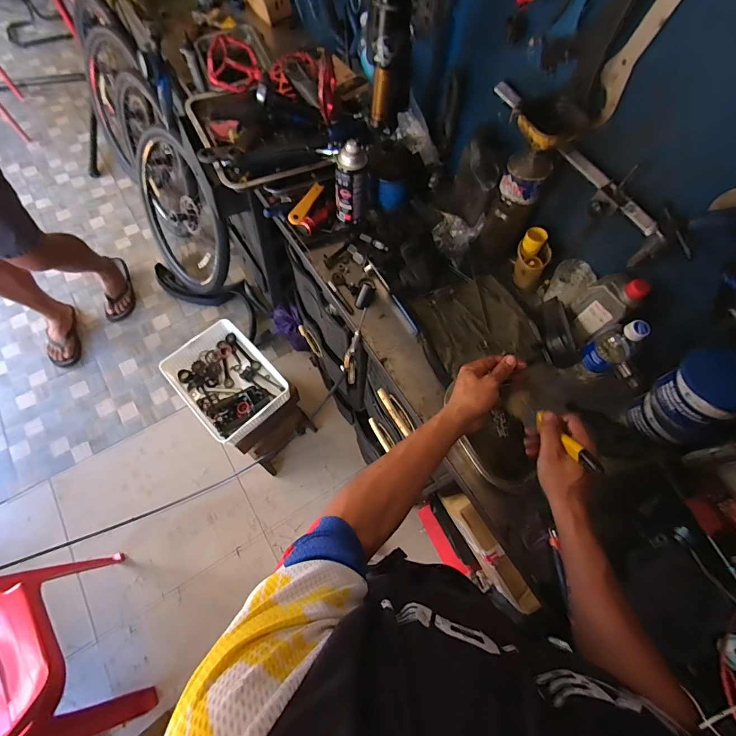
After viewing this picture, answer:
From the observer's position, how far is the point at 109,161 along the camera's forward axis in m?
2.111

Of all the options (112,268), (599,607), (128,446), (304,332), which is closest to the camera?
(599,607)

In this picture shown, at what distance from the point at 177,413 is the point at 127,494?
33.9cm

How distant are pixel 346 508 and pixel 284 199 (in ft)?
2.420

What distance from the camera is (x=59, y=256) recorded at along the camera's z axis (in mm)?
1368

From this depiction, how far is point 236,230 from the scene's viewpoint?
1573 mm

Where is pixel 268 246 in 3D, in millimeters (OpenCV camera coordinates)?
(-375, -455, 1433)

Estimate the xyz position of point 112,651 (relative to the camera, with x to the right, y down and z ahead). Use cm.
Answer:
(-83.4, 92.5, 124.4)

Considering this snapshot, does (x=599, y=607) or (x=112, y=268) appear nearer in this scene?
(x=599, y=607)

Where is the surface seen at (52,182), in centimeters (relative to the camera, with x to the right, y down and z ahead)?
(-170.8, -100.3, 206.4)

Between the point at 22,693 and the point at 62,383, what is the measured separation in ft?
3.728

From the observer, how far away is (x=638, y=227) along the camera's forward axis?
59.6 cm

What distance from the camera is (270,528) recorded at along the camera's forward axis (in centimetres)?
140.0

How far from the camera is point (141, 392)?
1.603 metres

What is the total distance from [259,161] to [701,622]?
107.9 centimetres

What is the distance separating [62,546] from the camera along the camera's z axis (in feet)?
4.415

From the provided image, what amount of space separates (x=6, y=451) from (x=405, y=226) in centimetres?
175.1

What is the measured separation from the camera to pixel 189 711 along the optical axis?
0.591 feet

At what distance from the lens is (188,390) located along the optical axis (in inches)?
45.90

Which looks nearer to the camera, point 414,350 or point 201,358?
point 414,350

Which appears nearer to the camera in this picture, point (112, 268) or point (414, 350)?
point (414, 350)

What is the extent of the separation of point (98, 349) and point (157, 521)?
0.834 m

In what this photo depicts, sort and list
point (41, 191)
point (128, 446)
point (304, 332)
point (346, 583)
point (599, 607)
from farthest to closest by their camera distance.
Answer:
point (41, 191)
point (128, 446)
point (304, 332)
point (599, 607)
point (346, 583)
